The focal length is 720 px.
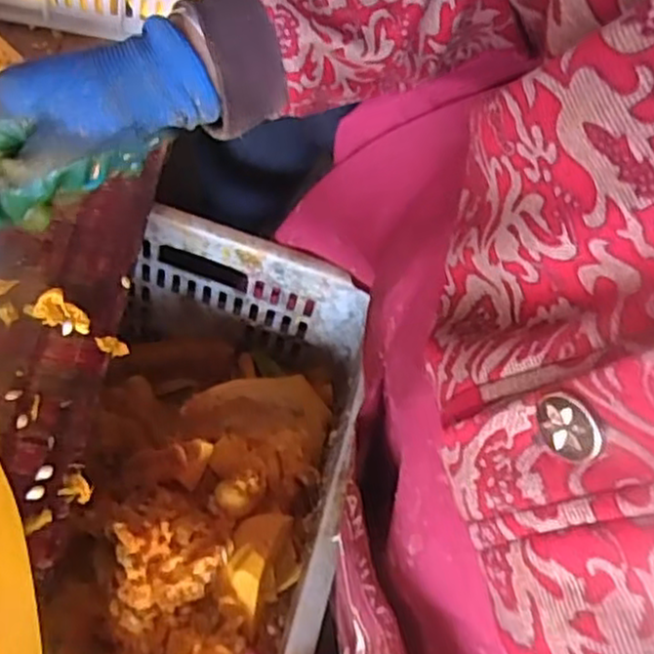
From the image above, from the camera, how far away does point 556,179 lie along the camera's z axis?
0.199m

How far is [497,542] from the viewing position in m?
0.223

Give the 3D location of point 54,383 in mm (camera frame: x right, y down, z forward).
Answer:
(-189, 39, 491)

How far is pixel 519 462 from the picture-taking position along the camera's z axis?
8.37 inches

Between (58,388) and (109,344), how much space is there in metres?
0.049

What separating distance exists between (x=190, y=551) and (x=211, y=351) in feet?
0.883

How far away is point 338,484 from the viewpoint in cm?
54.2

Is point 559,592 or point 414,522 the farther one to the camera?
point 414,522

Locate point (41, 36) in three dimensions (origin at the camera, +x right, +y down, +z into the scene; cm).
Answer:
(-30.0, -30.4, 68.8)

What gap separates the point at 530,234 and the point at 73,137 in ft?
0.672

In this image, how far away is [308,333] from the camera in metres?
0.709

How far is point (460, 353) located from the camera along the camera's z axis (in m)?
0.241

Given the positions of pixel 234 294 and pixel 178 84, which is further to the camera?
pixel 234 294

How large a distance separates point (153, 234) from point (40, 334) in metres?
0.175

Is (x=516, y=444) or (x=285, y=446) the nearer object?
(x=516, y=444)

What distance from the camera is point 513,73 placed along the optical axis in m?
0.479

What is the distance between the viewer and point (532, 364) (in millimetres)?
214

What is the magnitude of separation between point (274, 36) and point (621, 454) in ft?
0.780

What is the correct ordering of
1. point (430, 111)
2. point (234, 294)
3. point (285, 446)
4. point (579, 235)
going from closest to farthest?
point (579, 235), point (430, 111), point (285, 446), point (234, 294)

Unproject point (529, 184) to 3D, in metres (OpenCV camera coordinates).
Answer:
(0.056, -0.041, 0.213)

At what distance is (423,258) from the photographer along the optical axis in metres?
0.406

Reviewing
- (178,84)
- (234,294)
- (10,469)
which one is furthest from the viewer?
(234,294)

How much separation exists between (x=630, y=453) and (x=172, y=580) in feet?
1.289
